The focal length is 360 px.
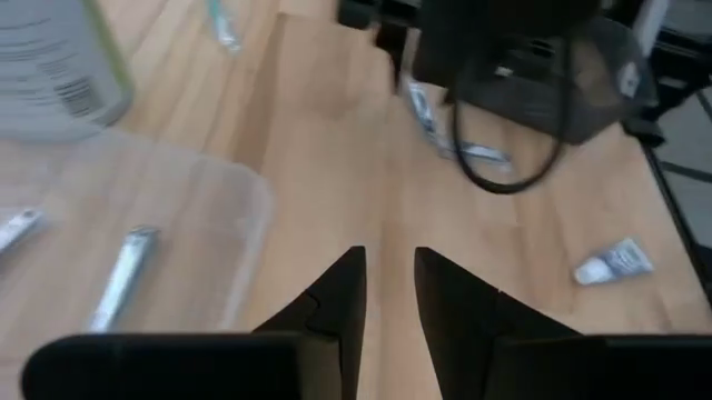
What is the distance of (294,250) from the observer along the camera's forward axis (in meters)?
0.280

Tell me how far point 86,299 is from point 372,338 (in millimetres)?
192

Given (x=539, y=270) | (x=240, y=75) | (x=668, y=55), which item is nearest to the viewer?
(x=539, y=270)

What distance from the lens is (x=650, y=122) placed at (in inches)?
18.40

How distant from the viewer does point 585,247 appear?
34.9 cm

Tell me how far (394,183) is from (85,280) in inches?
9.65

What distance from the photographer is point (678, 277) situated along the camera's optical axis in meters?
0.357

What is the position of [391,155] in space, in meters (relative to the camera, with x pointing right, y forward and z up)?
(0.031, 0.349, 0.047)

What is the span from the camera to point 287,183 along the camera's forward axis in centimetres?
30.8

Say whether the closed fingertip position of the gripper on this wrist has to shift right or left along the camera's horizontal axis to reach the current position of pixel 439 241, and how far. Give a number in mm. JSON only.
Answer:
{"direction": "right", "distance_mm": 60}

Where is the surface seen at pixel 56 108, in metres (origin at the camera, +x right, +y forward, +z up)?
(-0.218, 0.256, 0.069)

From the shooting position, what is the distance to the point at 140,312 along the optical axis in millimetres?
234

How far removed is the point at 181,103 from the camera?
12.74 inches

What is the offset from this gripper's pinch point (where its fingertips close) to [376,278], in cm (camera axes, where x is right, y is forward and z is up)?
(0.4, 17.5, -4.0)

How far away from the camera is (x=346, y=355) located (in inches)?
2.70

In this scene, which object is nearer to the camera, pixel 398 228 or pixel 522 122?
pixel 398 228

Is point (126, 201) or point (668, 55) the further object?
point (668, 55)

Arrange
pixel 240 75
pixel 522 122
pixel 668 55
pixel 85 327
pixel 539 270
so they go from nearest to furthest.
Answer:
1. pixel 85 327
2. pixel 539 270
3. pixel 240 75
4. pixel 522 122
5. pixel 668 55

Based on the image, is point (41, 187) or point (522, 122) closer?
point (41, 187)

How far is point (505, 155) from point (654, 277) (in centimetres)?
18.6

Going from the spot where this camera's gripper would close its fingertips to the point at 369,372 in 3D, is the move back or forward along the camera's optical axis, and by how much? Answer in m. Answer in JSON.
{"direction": "forward", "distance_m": 0.139}

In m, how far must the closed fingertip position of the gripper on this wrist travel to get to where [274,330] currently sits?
0.053

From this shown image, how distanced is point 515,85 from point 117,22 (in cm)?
40.7

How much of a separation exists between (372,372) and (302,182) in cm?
16.0

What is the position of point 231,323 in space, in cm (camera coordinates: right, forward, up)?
(-8.6, 24.4, -8.2)

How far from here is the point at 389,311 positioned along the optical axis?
0.273 meters

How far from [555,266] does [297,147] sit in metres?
0.261
